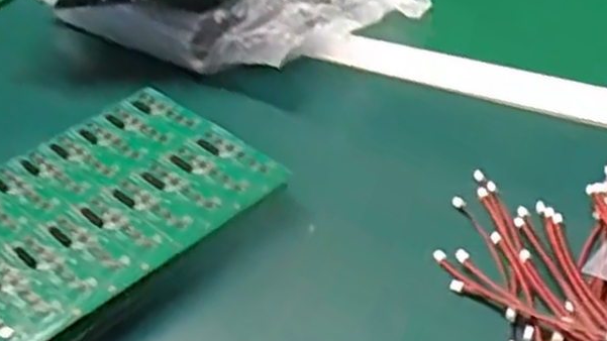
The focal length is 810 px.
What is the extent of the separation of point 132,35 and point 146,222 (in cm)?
25.0

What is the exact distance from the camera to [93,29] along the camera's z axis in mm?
731

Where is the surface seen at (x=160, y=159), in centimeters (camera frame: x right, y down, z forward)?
(-9.2, -0.7, 56.0)

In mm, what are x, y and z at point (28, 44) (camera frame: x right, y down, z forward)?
(-237, -111, 773)

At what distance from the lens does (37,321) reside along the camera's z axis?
0.462 m

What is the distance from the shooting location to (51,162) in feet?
1.889

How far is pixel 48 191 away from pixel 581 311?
13.55 inches

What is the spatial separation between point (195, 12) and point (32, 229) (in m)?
0.215

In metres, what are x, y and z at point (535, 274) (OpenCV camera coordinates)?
(0.134, 0.060, 0.451)

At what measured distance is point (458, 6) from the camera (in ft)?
4.570

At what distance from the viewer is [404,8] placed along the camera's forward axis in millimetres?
697

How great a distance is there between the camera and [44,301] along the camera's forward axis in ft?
1.554

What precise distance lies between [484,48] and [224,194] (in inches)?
39.85

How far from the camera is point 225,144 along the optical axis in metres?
0.562

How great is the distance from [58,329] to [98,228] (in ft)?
0.253

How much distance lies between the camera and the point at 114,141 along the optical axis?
58.6 centimetres

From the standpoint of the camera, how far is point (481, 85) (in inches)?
23.77
